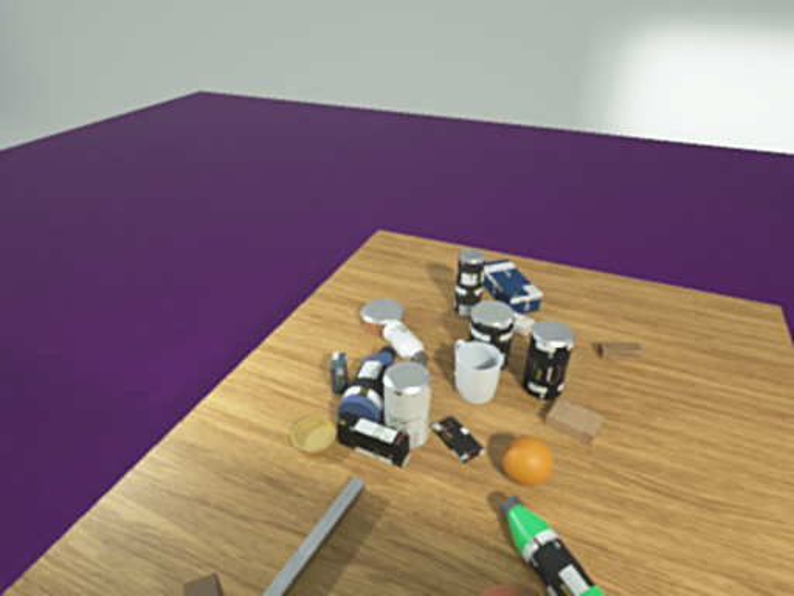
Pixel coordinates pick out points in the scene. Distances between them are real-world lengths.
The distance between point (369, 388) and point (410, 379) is 9.4cm.
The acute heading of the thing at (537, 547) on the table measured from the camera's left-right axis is 64 degrees.
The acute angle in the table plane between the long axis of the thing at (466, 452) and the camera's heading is 32 degrees.
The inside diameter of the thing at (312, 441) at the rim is 6.2cm.
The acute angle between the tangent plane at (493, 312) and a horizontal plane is 0 degrees.
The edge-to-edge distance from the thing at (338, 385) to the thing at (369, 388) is 1.7cm.
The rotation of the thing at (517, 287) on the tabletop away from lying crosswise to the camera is 73 degrees.
